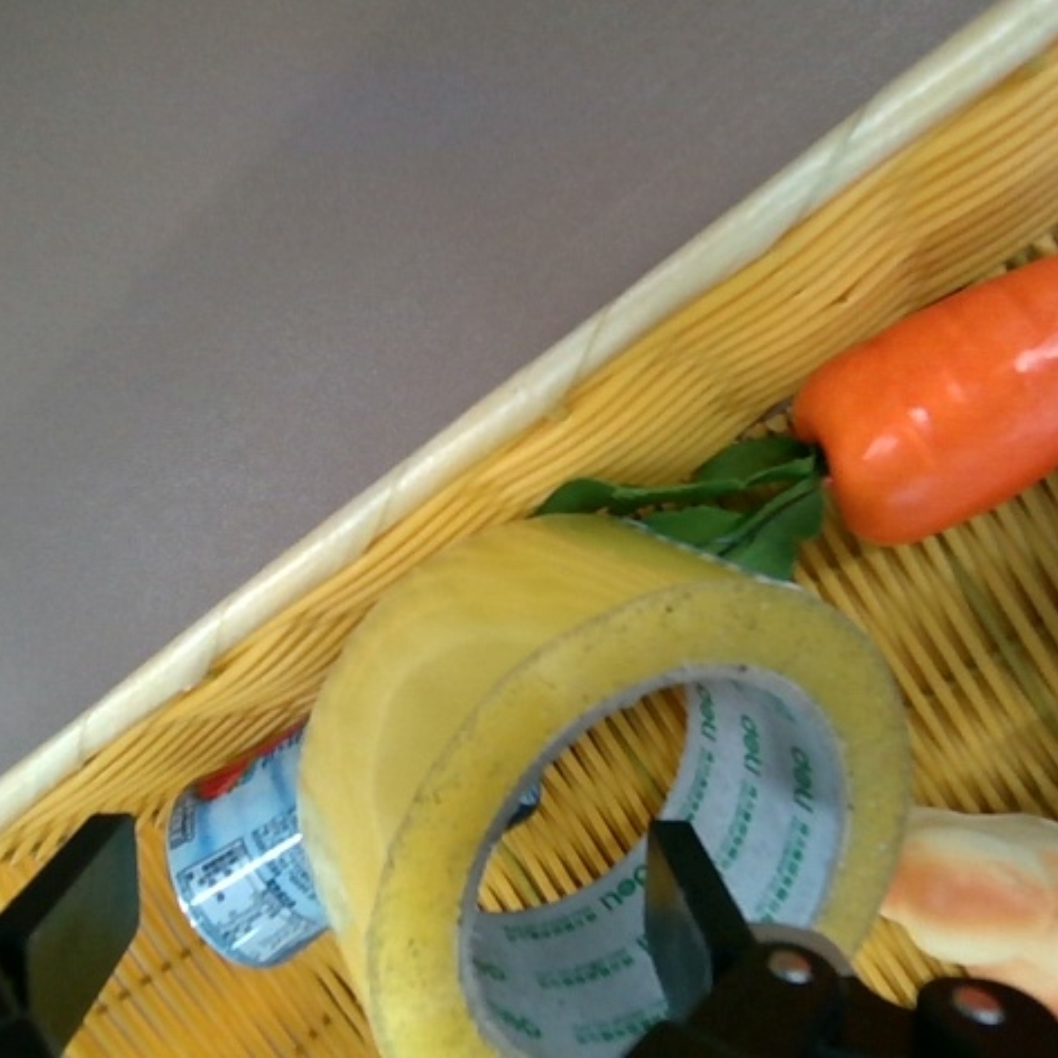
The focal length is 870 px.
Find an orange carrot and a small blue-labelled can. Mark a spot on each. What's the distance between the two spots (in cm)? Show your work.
Orange carrot: at (987, 409), depth ≈ 15.9 cm
Small blue-labelled can: at (238, 868), depth ≈ 18.9 cm
Difference in the image plane ≈ 17.5 cm
Depth difference = 18.9 - 15.9 = 3.0 cm
Distance = √(difference in the image plane² + depth difference²) = √(17.5² + 3.0²) = 17.8 cm
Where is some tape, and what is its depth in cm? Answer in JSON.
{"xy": [476, 720], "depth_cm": 12.9}
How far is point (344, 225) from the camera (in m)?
0.22
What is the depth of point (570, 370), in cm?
15.0
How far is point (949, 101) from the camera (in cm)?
13.2
